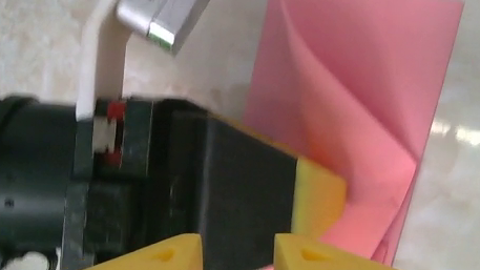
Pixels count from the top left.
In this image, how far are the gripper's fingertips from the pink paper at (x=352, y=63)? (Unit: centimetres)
11.0 centimeters
